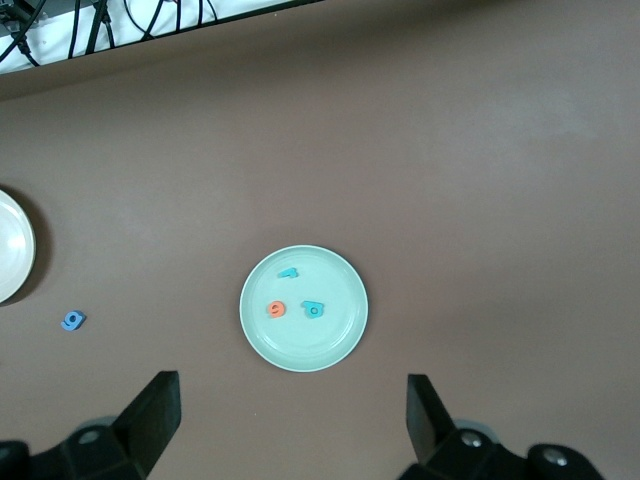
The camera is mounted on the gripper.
Operator: How far would I have to move to get from the green plate seen at (300, 351) to the spot at pixel (238, 227) in a straight line?
Robot: 22.3 centimeters
Operator: Give me the range from the camera to the green plate seen at (300, 351).
Robot: 62.1 centimeters
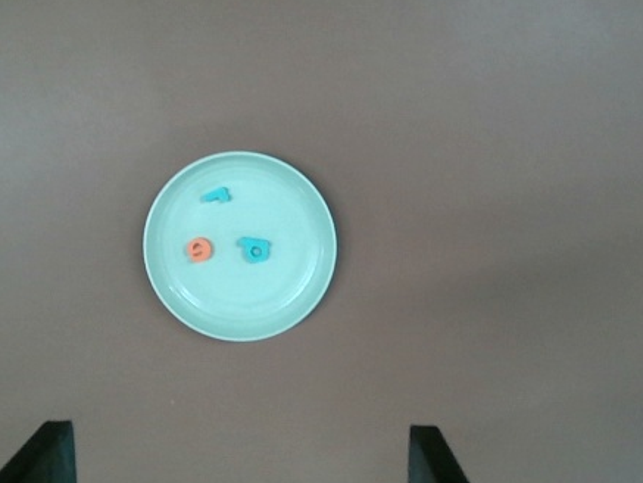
Operator: How far would I have to move to get from the spot at pixel (498, 401) to the green plate seen at (303, 265) in a straight line?
Robot: 27.6 centimeters
Operator: Give me the range from the camera to the spot at pixel (477, 413).
Robot: 66.8 centimeters
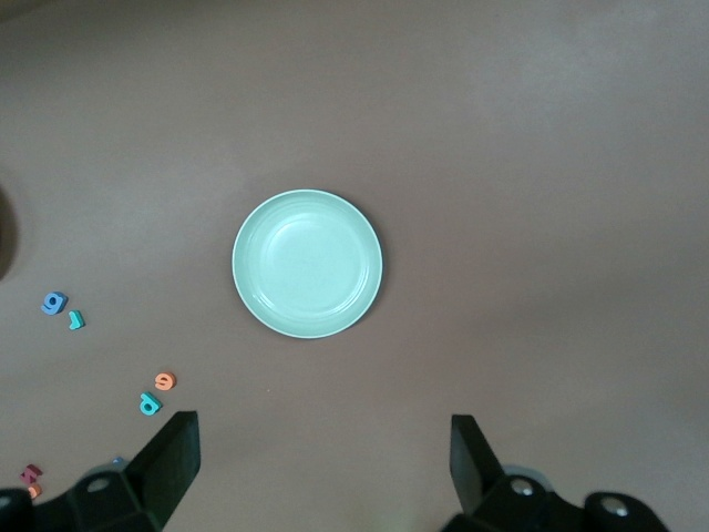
Operator: How far would I have to move to get from the spot at pixel (73, 498) to the green plate seen at (307, 263) in a straight line?
Robot: 49.1 centimeters
Operator: Give me the range from the camera to the spot at pixel (297, 321).
Robot: 59.4 centimeters
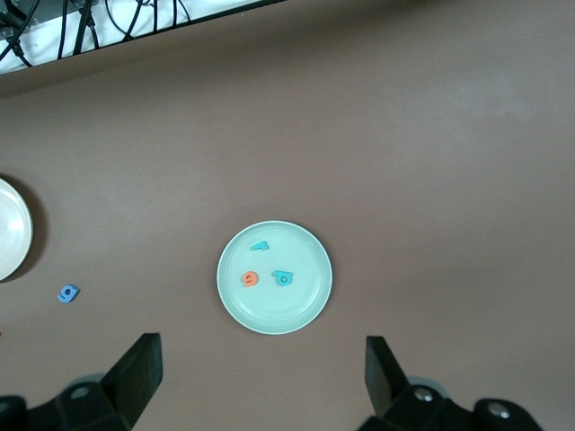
Operator: How far would I have to move to get from the green plate seen at (301, 310) to the spot at pixel (306, 334) in a straight line?
Robot: 4.9 centimeters
Operator: Give me the range from the camera to the green plate seen at (301, 310).
Robot: 62.1 centimeters
